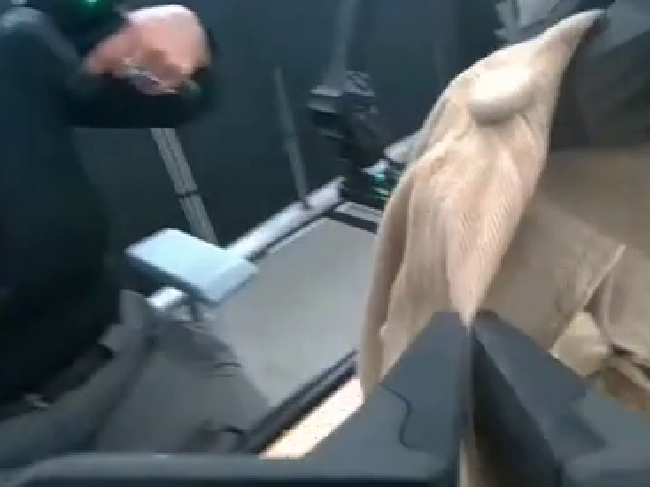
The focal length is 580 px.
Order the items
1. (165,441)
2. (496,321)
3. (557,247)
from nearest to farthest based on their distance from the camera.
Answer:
(496,321) < (557,247) < (165,441)

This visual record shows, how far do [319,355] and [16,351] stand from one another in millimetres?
1253

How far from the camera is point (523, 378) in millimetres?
72

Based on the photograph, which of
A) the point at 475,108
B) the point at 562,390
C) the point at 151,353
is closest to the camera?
the point at 562,390

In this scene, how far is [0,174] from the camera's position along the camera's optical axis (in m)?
0.684

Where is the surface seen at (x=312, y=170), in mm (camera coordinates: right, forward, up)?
(-52, 2956, 368)

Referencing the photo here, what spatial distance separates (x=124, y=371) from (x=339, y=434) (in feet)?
2.623

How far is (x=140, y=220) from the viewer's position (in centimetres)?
242.7

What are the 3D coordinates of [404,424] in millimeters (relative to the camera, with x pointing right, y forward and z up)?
(9, 63, -20)

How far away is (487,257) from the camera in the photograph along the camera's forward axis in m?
0.116

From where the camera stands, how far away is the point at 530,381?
7.2cm

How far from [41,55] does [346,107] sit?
13.93 inches

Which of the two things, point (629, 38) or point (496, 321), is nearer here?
point (496, 321)

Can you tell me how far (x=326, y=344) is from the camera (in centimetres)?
195.5

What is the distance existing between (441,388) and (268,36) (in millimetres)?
2723

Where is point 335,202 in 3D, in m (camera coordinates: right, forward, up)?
(0.063, 2.920, 0.205)

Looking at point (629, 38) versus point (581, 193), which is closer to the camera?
point (629, 38)

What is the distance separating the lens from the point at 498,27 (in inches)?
19.72

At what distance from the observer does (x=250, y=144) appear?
8.827ft

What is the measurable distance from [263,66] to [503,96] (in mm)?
2631

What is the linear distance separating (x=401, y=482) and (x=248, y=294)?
235.3 centimetres

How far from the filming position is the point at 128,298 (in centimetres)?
85.6

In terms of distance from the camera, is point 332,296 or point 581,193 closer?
point 581,193
